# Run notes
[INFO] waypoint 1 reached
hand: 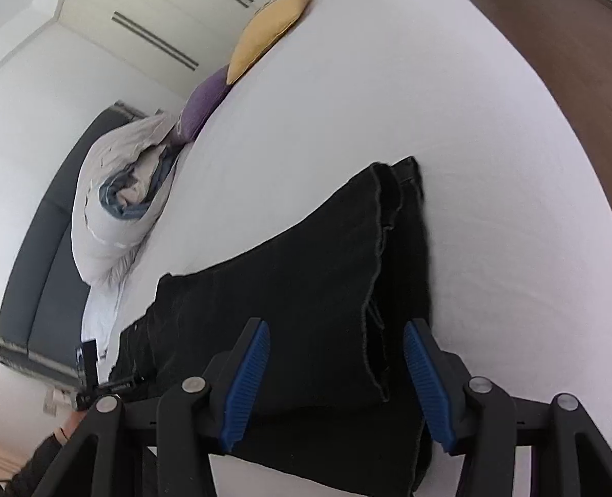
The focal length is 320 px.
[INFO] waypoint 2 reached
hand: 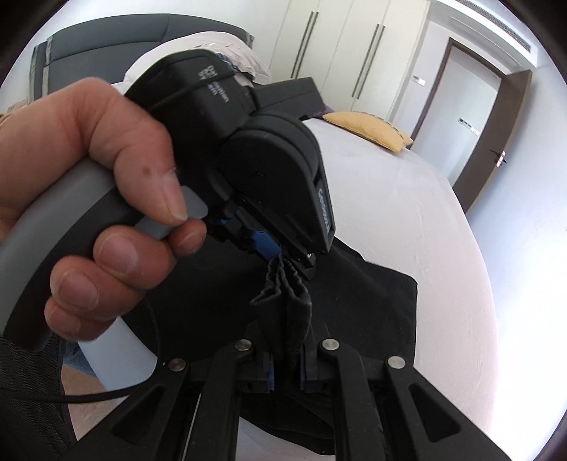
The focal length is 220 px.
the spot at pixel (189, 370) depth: 70 mm
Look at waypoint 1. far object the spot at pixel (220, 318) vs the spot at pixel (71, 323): The spot at pixel (71, 323)
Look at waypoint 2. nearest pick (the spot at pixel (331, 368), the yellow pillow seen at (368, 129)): The spot at pixel (331, 368)
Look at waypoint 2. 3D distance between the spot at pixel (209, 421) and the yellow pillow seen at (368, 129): 1089 mm
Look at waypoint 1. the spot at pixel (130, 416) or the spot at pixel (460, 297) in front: The spot at pixel (130, 416)
